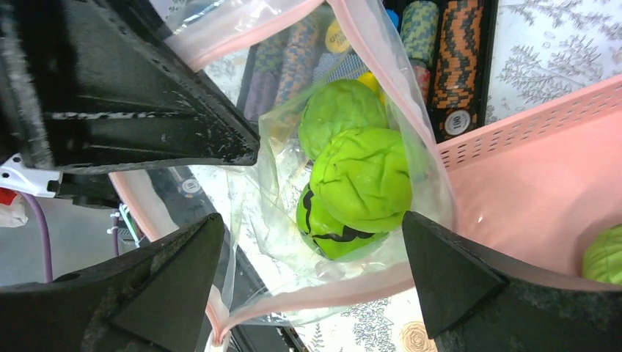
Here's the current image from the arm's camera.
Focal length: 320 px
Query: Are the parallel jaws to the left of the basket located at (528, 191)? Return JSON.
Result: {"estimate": true}
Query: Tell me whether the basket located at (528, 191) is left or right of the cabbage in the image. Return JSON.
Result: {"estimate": "right"}
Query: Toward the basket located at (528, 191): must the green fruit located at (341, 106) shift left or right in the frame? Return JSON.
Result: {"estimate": "right"}
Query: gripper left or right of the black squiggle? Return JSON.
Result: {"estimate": "left"}
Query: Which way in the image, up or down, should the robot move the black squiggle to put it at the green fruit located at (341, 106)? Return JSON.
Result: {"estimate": "up"}
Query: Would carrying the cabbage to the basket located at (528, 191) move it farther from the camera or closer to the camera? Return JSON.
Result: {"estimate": "farther"}
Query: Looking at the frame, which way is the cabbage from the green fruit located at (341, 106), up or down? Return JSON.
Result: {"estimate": "down"}
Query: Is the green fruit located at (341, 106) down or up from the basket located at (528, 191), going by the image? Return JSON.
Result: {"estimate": "up"}
